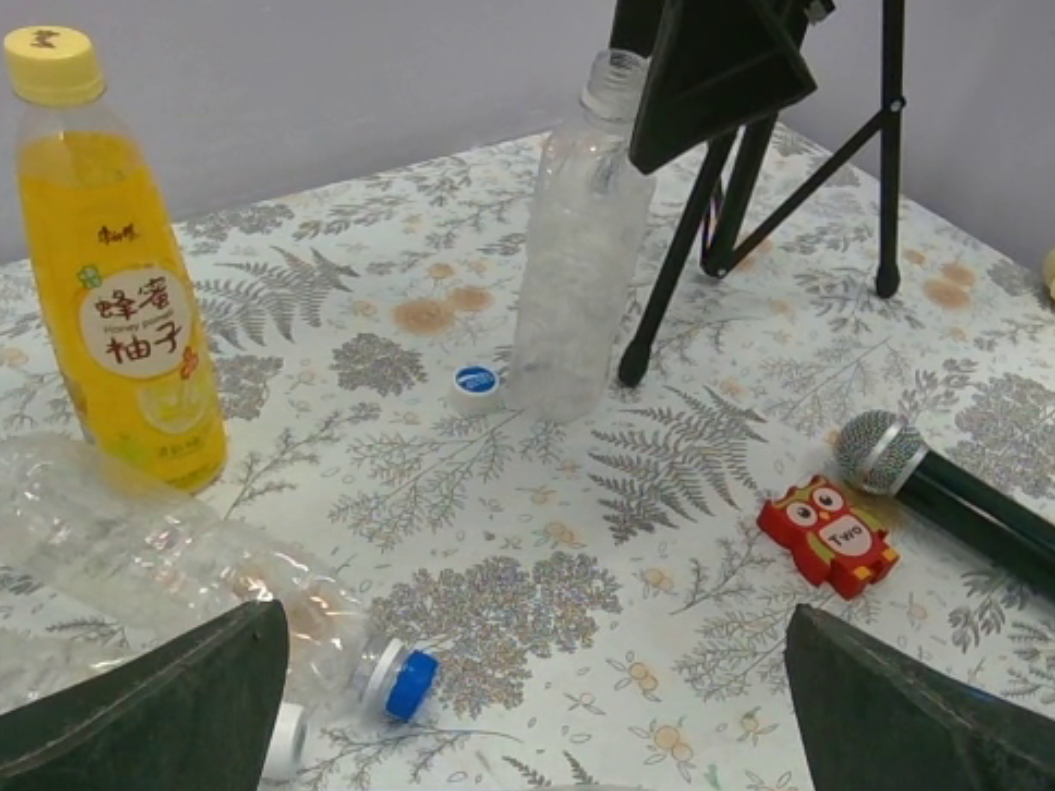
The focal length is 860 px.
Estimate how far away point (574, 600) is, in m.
0.45
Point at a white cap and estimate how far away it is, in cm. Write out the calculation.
Position in the image: (288, 748)
Edge pixels: (278, 780), (293, 705)
Size in the image = sqrt((293 - 278)**2 + (780 - 705)**2) = 76 px
Real size ~ 2.9 cm
Distance from the camera = focal length * real size / size in the image = 860 * 2.9 / 76 = 32.8 cm
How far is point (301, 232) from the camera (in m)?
0.63
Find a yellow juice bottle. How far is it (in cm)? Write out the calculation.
Position in the image: (114, 286)
Edge pixels: (35, 281), (175, 239)
Size in the image = sqrt((175 - 35)**2 + (281 - 239)**2) = 146 px
Real size ~ 6.0 cm
Distance from the camera = focal length * real size / size in the image = 860 * 6.0 / 146 = 35.3 cm
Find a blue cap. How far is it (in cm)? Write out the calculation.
Position in the image: (419, 667)
Edge pixels: (396, 718), (428, 653)
Size in the image = sqrt((428 - 396)**2 + (718 - 653)**2) = 72 px
Real size ~ 3.1 cm
Distance from the camera = focal length * real size / size in the image = 860 * 3.1 / 72 = 37.0 cm
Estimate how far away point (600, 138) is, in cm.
40.9
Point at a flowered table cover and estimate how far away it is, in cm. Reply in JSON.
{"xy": [593, 580], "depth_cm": 45.6}
